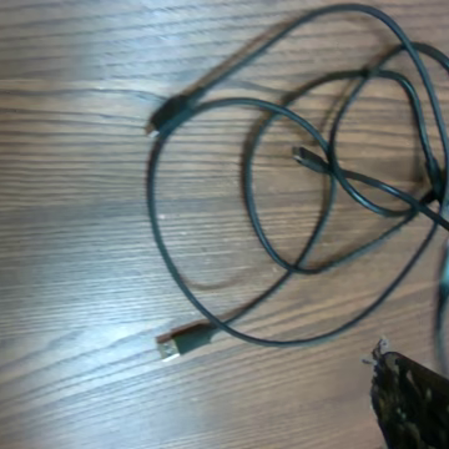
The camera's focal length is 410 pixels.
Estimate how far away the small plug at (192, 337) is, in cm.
30.8
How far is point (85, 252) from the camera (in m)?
0.26
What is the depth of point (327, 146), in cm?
27.3
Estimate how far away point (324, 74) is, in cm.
25.9
